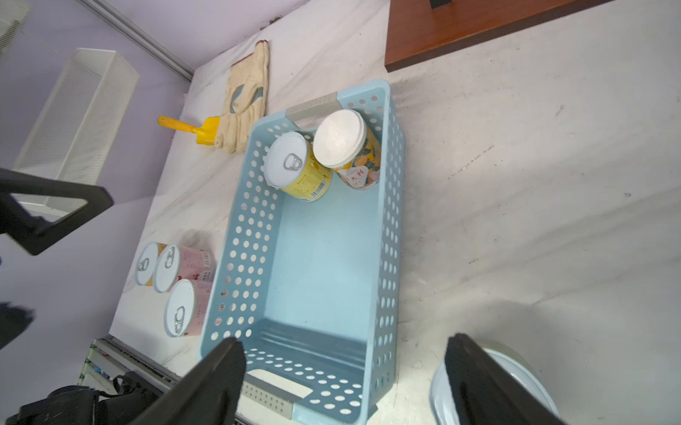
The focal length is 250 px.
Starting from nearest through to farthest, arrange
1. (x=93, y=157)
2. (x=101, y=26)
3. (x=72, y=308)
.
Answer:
(x=93, y=157), (x=72, y=308), (x=101, y=26)

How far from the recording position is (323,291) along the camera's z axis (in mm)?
317

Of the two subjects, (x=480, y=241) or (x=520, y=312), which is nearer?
(x=520, y=312)

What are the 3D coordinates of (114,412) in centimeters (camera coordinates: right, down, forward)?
(-33.7, 27.9, 38.2)

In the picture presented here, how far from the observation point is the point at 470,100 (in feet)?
0.944

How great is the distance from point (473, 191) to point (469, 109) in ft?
0.313

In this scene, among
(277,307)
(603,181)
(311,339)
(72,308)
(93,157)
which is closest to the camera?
(603,181)

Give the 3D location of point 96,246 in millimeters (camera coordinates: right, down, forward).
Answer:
(-590, 76, 609)

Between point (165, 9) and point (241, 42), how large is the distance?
182mm

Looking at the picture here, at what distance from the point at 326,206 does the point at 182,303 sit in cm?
24.9

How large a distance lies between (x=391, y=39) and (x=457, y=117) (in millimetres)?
158

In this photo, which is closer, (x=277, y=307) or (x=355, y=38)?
(x=277, y=307)

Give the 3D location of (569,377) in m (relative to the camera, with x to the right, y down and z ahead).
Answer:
(0.173, 0.117, 0.190)

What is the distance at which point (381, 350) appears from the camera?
214mm

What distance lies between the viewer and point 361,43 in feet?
1.343

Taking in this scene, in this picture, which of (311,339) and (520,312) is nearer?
(520,312)

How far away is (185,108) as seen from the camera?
72.5cm

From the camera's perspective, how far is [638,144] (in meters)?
0.204

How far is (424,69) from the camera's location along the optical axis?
1.088 feet

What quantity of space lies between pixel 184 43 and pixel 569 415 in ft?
3.210

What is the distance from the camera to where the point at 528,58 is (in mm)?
267

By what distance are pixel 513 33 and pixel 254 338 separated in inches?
18.66

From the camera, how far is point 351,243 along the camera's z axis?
1.035ft
